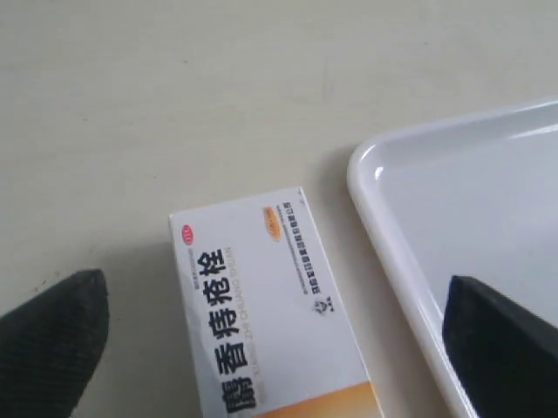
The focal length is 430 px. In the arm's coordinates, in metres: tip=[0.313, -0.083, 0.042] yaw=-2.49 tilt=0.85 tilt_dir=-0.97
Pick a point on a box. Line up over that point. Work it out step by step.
Box: at (261, 314)
Spot straight below the gripper: (277, 322)
Error right in the image ≈ -0.005 m
Error up in the image ≈ 0.002 m
Image right, in the arm's axes = (cos(yaw), sin(yaw)) = (cos(-2.49), sin(-2.49)) = (-0.795, -0.606)
Image up, in the arm's axes = (-sin(yaw), cos(yaw)) = (0.606, -0.795)
Move = error right × image right + error up × image up = -0.005 × (-0.795, -0.606) + 0.002 × (0.606, -0.795) = (0.005, 0.001) m
Goal = tip + move = (0.313, -0.083) + (0.005, 0.001) = (0.318, -0.082) m
Distance to move = √(0.005² + 0.001²) = 0.005 m
Lined up before moving (within 0.02 m)? 0.005 < 0.02, so yes
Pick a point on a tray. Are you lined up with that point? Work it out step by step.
Tray: at (383, 200)
Spot straight below the gripper: (277, 322)
Error right in the image ≈ 0.059 m
Error up in the image ≈ 0.072 m
Image right, in the arm's axes = (cos(yaw), sin(yaw)) = (cos(-2.49), sin(-2.49)) = (-0.795, -0.606)
Image up, in the arm's axes = (-sin(yaw), cos(yaw)) = (0.606, -0.795)
Move = error right × image right + error up × image up = 0.059 × (-0.795, -0.606) + 0.072 × (0.606, -0.795) = (-0.003, -0.093) m
Goal = tip + move = (0.313, -0.083) + (-0.003, -0.093) = (0.310, -0.176) m
Distance to move = √((-0.003)² + (-0.093)²) = 0.093 m
Lined up (within 0.02 m)? 0.093 ≥ 0.02, so no
